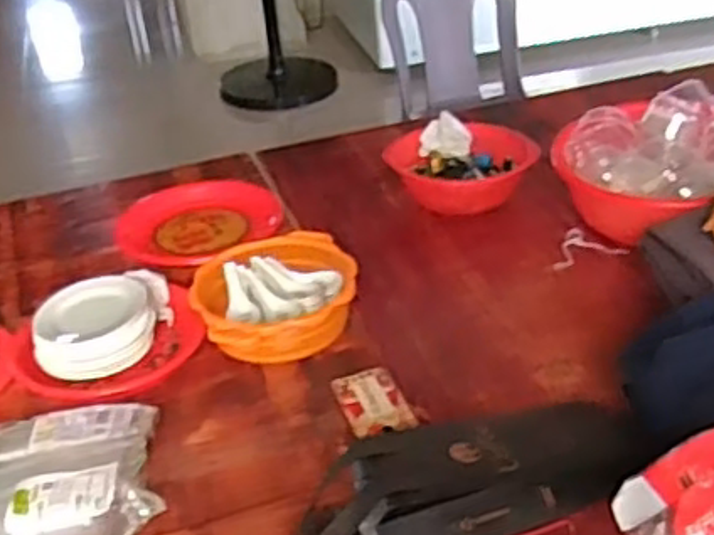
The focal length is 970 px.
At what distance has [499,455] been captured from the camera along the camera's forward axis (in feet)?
3.307

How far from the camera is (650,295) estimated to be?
1.277m

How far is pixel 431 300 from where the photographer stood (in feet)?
4.371

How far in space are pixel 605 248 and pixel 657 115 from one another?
0.780 feet

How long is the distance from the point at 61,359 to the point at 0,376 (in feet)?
0.276

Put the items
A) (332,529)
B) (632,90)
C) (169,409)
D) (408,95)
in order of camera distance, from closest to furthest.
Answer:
(332,529) < (169,409) < (632,90) < (408,95)

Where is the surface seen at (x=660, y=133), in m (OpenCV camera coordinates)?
(0.462, -0.204, 1.450)

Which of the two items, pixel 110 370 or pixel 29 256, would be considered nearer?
pixel 110 370

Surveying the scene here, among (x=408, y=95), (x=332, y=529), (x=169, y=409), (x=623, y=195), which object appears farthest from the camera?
(x=408, y=95)

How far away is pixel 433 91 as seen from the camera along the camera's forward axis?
2433mm

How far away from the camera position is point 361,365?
49.20 inches

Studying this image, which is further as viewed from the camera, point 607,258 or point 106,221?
point 106,221

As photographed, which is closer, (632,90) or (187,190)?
(187,190)

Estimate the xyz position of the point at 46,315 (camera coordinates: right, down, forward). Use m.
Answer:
(-0.404, 0.062, 1.295)

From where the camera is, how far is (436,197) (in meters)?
1.556

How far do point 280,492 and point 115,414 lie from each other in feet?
0.687

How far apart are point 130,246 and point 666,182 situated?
82.7 cm

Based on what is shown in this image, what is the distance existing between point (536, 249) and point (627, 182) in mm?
171

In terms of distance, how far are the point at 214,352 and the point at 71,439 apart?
25.7cm

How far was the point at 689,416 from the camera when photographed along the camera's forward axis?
96.9 cm

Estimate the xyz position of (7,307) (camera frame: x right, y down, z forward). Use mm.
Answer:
(-516, 58, 1475)

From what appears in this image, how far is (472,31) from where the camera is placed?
94.43 inches

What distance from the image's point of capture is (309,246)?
4.471ft
